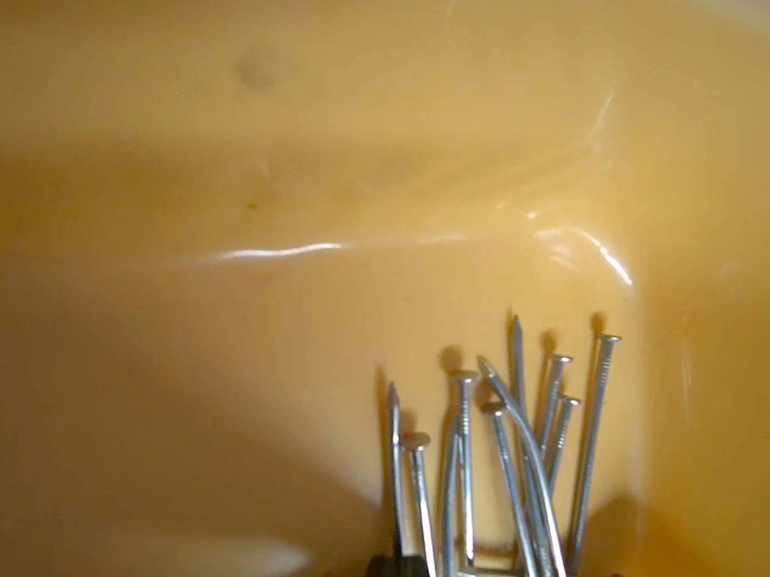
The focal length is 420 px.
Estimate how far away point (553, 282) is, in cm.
11.5
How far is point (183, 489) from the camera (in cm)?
7.3
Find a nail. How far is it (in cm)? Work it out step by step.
Location: (606, 340)
Edges: (569, 558), (609, 335)
Size in pixels = sqrt((609 - 569)^2 + (558 - 335)^2) = 227 px
Physical size ≈ 6.5 cm
Depth = focal length * physical size / size in pixels = 420 * 6.5 / 227 = 12.0 cm
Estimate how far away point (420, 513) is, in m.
0.099
